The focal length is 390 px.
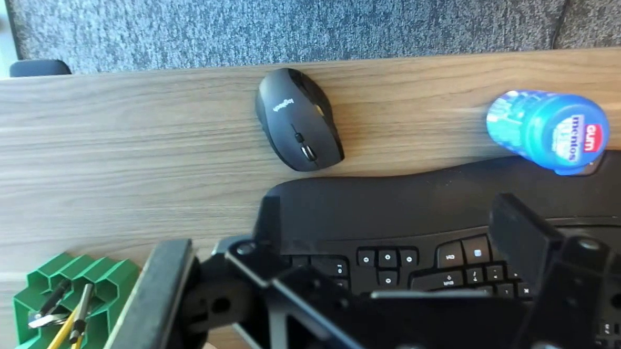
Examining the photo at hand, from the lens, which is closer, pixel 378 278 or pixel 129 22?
pixel 378 278

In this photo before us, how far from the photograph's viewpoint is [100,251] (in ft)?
1.466

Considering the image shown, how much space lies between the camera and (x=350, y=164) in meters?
0.390

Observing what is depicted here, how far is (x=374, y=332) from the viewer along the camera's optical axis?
0.239 ft

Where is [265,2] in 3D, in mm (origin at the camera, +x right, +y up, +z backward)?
(-123, 475, -1060)

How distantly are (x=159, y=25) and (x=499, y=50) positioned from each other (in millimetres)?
951

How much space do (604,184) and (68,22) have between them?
1323 mm

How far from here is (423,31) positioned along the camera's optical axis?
3.414ft

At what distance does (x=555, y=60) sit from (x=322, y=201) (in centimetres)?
25.6

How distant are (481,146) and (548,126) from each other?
103 mm

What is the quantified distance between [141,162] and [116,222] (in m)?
0.079

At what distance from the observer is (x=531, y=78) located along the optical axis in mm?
358

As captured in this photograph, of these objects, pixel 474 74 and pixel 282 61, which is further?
pixel 282 61

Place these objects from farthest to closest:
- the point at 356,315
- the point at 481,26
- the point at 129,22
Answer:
1. the point at 129,22
2. the point at 481,26
3. the point at 356,315

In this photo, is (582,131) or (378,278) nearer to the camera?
(582,131)

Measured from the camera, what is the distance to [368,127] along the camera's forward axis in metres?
0.381

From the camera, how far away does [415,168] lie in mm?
386

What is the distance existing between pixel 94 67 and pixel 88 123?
0.888 m

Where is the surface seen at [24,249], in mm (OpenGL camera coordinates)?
(-331, -87, -455)

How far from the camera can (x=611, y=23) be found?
99.0cm

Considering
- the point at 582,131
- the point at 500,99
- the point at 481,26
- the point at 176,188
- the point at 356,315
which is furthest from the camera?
the point at 481,26

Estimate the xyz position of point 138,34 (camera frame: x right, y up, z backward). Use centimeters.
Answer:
(-49.5, 40.3, -111.4)

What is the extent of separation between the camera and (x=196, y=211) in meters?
0.422
